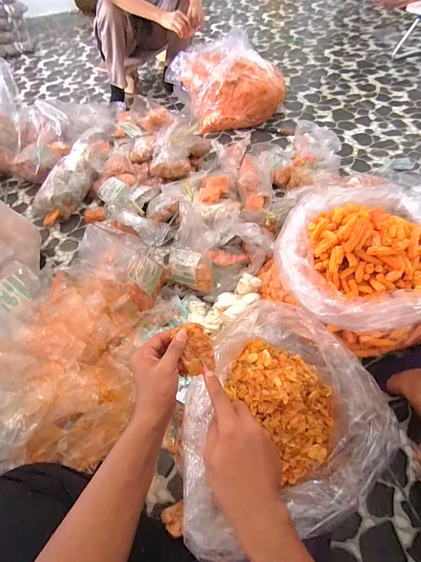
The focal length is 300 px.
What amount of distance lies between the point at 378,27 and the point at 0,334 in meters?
2.491

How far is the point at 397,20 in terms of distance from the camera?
1799mm

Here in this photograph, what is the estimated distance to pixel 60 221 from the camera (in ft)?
3.468

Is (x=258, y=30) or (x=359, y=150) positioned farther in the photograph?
(x=258, y=30)

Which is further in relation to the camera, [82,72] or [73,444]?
[82,72]

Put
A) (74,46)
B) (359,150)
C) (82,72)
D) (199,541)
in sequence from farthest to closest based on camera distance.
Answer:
(74,46) → (82,72) → (359,150) → (199,541)

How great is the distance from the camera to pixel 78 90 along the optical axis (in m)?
1.660

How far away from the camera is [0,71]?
1.264 m

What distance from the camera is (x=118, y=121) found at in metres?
1.370

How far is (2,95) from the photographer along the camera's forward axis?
1236 millimetres

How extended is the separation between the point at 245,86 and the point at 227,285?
0.862 m

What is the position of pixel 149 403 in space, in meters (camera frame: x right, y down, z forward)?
(-0.081, 0.162, 0.394)

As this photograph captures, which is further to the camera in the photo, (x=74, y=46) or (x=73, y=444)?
(x=74, y=46)

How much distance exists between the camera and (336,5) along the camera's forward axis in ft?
6.735

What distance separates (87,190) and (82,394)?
749 mm

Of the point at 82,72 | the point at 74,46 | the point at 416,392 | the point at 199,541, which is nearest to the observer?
the point at 199,541

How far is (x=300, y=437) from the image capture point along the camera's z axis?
0.497m

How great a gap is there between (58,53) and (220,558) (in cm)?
267.1

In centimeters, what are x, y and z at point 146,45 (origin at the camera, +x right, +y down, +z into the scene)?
(-32.3, -118.7, 150.1)

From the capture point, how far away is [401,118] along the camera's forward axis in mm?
1268

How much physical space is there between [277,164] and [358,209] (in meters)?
0.496

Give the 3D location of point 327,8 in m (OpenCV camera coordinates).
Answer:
(0.801, -1.864, 2.038)

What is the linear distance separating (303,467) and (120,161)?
3.571ft
